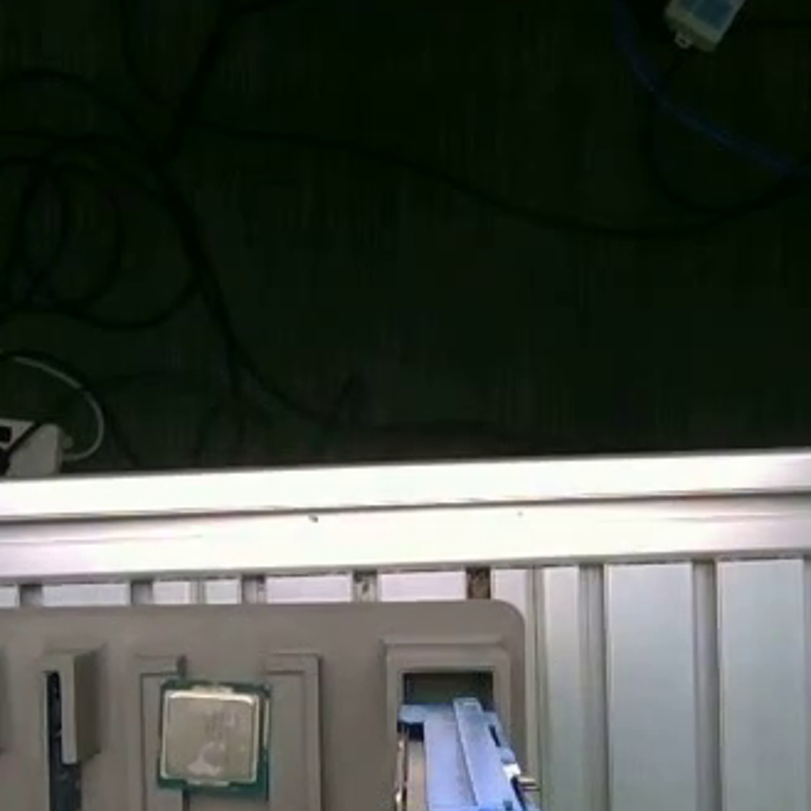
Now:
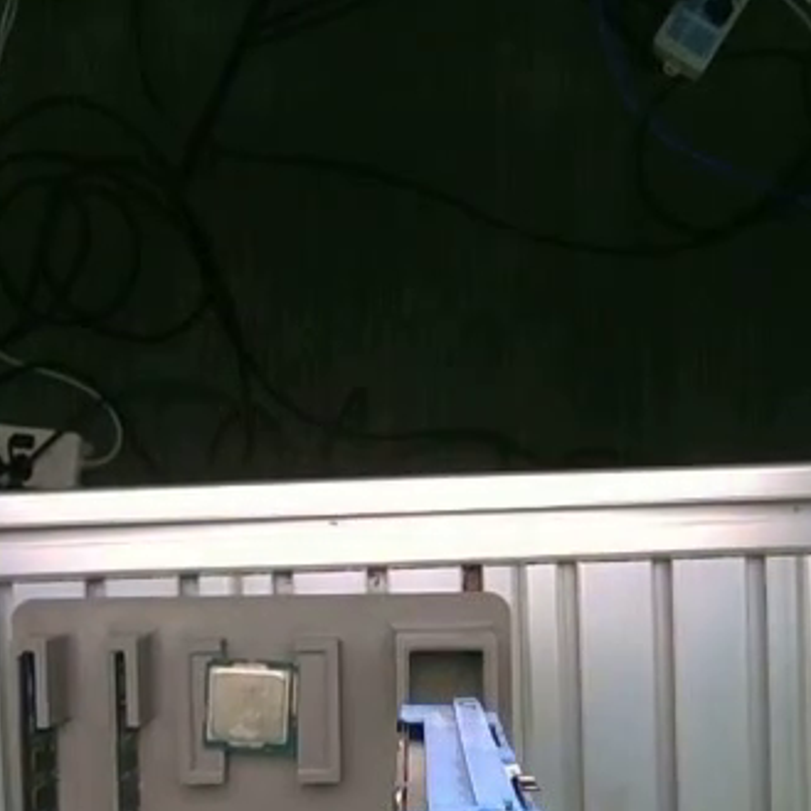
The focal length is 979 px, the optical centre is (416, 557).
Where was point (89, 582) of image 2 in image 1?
[24, 589]
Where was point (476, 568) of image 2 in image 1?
[484, 571]
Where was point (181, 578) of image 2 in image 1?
[132, 583]
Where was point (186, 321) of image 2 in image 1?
[171, 307]
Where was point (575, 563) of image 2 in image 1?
[601, 566]
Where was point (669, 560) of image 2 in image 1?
[712, 563]
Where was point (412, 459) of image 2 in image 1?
[410, 453]
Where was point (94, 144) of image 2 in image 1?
[75, 120]
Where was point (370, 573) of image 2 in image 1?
[358, 577]
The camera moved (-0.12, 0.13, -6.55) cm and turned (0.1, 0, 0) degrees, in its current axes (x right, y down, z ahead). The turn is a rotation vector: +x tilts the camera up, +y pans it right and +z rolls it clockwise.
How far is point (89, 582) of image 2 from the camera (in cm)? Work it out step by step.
In image 1: (24, 589)
Lens distortion: small
With the camera's turn undone = (24, 589) rotated by (-0.1, 0, 0) degrees = (24, 591)
Disparity in x = 24 - 89 = -65 px
Pixels from centre = 24 - 416 = -392 px
Depth = (focal length * move right - pixels from centre * move ahead) / disparity = (979 * (-0.12) - (-392) * (-6.55)) / (-65) = (-117.48 - 2567.6) / (-65) = -2685.08 / (-65) = 41.3 cm
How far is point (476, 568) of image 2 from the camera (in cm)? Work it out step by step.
In image 1: (484, 571)
Lens distortion: small
With the camera's turn undone = (484, 571) rotated by (-0.1, 0, 0) degrees = (484, 573)
Disparity in x = 484 - 476 = 8 px, too small to triangulate
Depth ~ 41.1 cm
